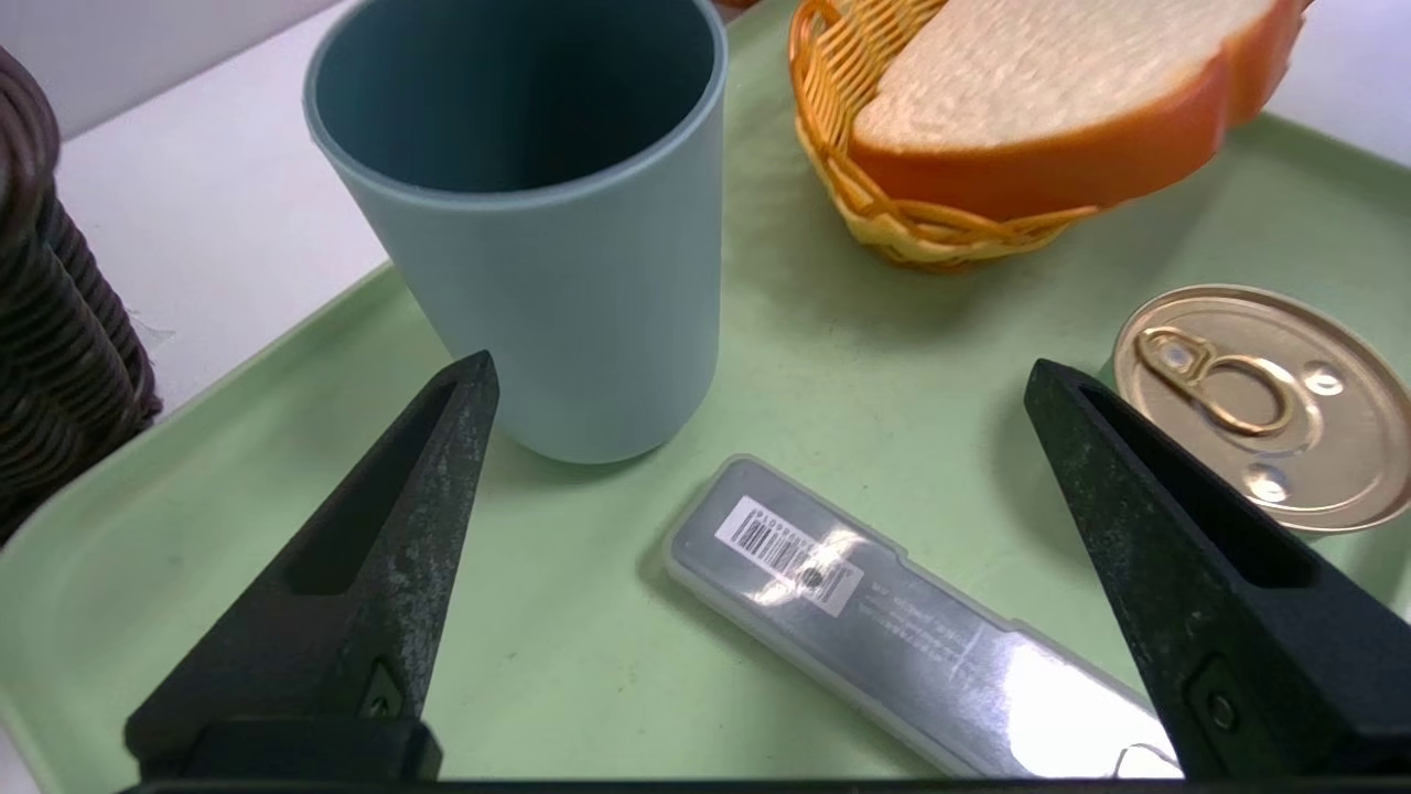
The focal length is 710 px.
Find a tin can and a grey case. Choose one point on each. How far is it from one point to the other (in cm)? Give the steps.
Tin can: at (1268, 403), depth ≈ 16.4 cm
Grey case: at (915, 634), depth ≈ 15.8 cm
Offset across the image ≈ 9.9 cm
Depth offset = 16.4 - 15.8 = 0.6 cm
Distance = sqrt(offset across the image^2 + depth offset^2) = sqrt(9.9^2 + 0.6^2) = 9.9 cm
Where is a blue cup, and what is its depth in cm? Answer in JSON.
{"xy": [551, 208], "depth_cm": 10.5}
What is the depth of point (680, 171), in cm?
11.4
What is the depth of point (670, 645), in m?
0.172
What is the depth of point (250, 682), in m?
0.065
